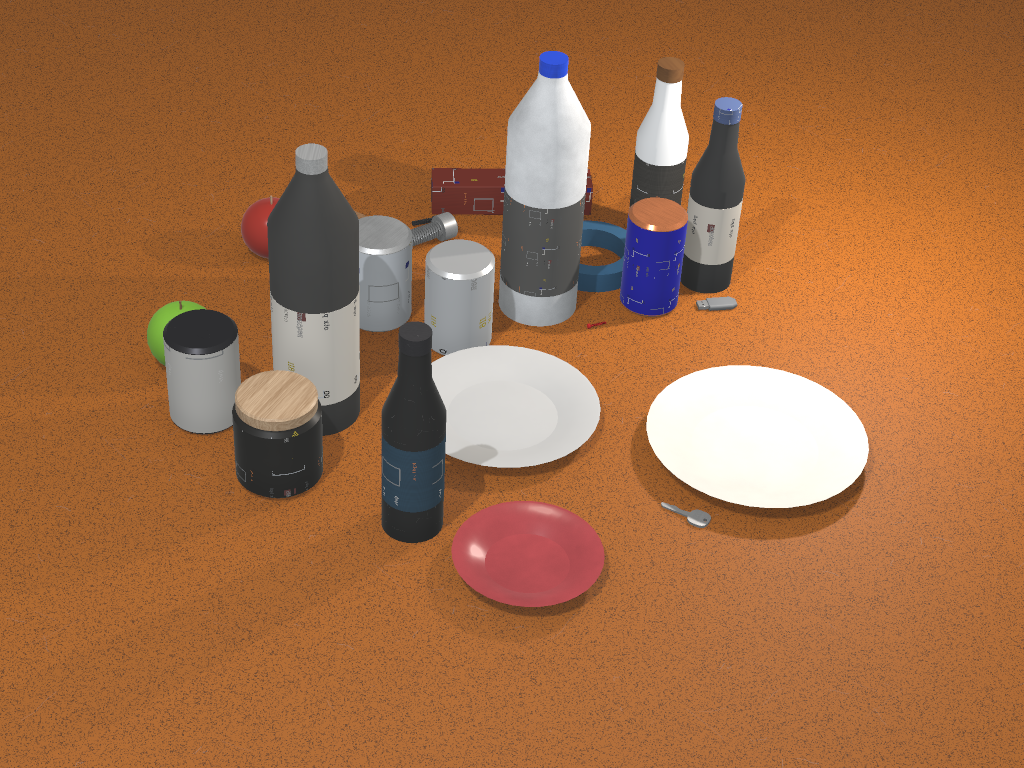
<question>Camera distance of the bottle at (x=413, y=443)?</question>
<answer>1.68 m</answer>
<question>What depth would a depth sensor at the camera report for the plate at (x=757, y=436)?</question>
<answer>1.90 m</answer>
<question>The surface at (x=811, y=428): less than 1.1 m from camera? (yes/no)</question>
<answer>No</answer>
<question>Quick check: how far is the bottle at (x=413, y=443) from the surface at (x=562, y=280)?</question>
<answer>0.40 m</answer>
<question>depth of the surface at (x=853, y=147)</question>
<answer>2.38 m</answer>
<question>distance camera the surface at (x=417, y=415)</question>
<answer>1.66 m</answer>
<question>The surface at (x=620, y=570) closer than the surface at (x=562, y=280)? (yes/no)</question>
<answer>Yes</answer>
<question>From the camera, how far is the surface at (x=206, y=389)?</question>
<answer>1.82 m</answer>
